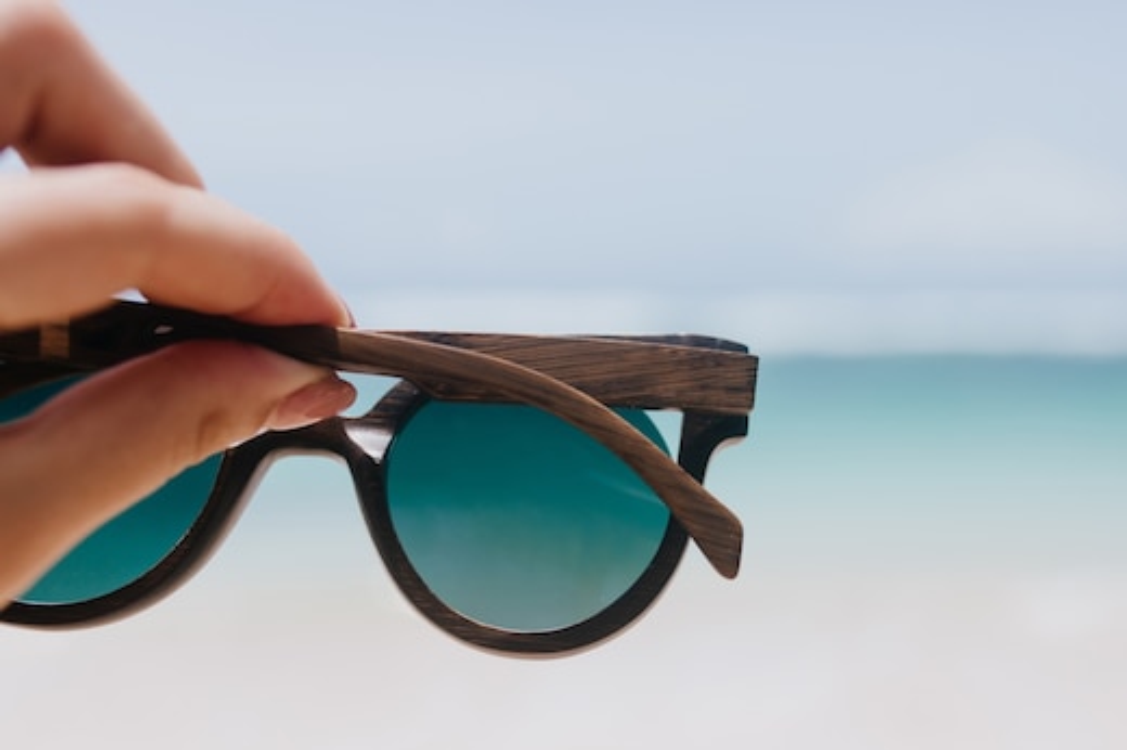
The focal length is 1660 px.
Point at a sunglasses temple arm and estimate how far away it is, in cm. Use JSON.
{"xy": [558, 404], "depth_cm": 24.1}
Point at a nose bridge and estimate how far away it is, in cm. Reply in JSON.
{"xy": [339, 438], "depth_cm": 30.1}
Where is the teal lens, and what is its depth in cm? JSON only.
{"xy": [521, 514], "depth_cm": 30.6}
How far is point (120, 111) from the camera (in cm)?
22.4
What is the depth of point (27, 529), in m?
0.20
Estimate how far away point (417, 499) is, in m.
0.30
